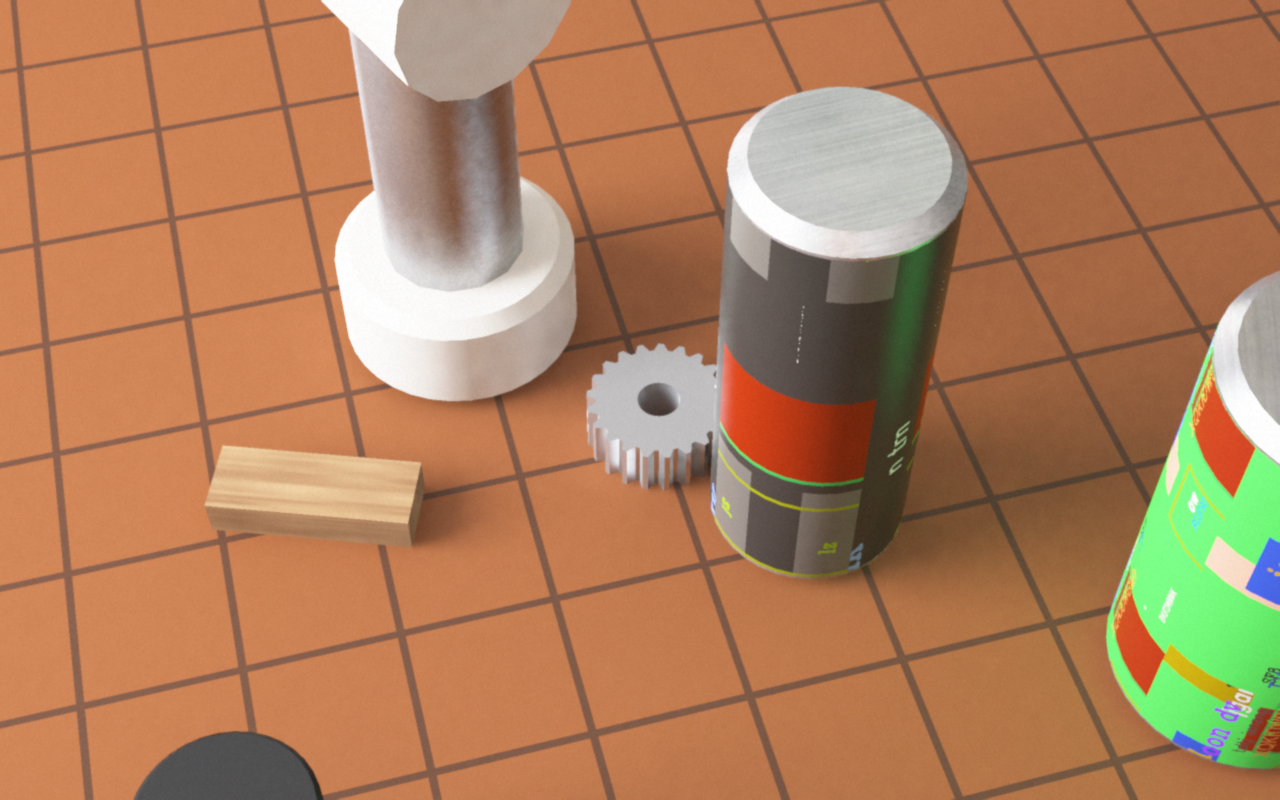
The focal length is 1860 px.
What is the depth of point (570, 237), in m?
0.53
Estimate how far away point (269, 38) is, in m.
0.63
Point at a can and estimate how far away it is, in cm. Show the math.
Position in the image: (829, 323)
Edges: (720, 311), (934, 354)
Span in pixels = sqrt((934 - 720)**2 + (354 - 311)**2) = 218 px
Physical span ~ 5.1 cm
Distance = focal length * physical span / span in pixels = 1860 * 5.1 / 218 = 43.5 cm
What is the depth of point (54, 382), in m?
0.54
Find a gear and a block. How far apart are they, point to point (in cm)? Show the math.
Gear: at (653, 416), depth ~ 51.3 cm
Block: at (316, 496), depth ~ 50.1 cm
Offset in the image plane ~ 9.3 cm
Depth offset = 51.3 - 50.1 = 1.2 cm
Total distance = sqrt(offset in the image plane**2 + depth offset**2) = sqrt(9.3**2 + 1.2**2) = 9.4 cm
